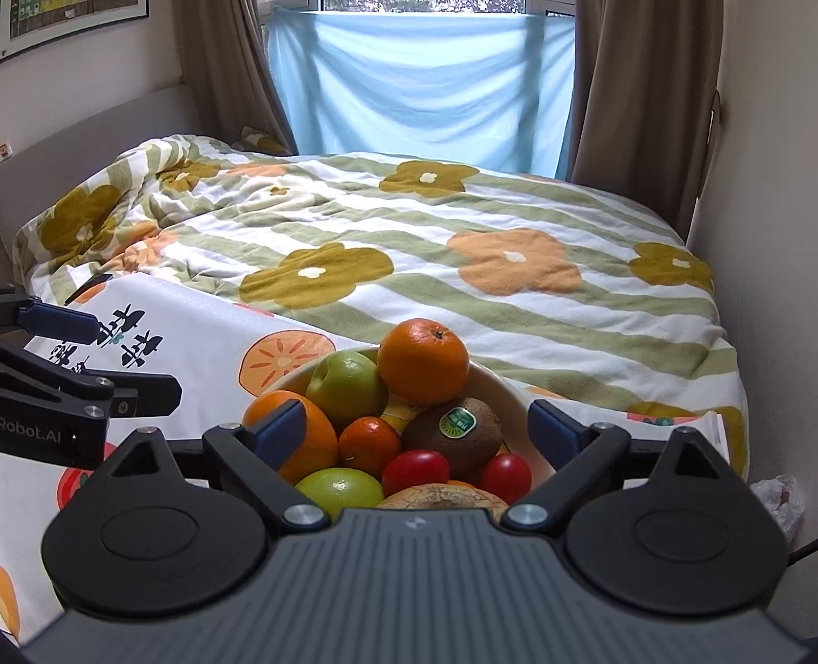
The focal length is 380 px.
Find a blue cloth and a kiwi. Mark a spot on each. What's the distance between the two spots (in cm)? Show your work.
Blue cloth: pixel (424, 86), depth: about 130.0 cm
Kiwi: pixel (455, 431), depth: about 21.0 cm
Gap in the image plane: about 96.9 cm
Depth gap = 130.0 - 21.0 = 109.0 cm
Total distance = sqrt(gap in the image plane^2 + depth gap^2) = sqrt(96.9^2 + 109.0^2) = 145.8 cm
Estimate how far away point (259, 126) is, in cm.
154.4
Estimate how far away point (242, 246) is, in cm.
84.5
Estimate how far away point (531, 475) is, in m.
0.207
